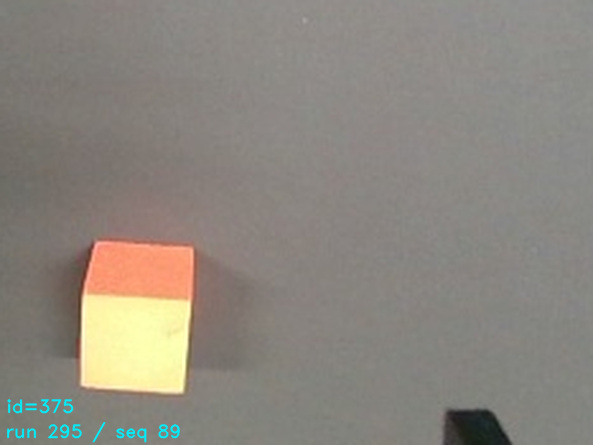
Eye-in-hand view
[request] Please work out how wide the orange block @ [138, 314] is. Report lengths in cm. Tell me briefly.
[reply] The orange block @ [138, 314]: about 6.2 centimeters.
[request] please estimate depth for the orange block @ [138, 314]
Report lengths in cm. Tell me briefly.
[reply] Close to 54.8 centimeters.
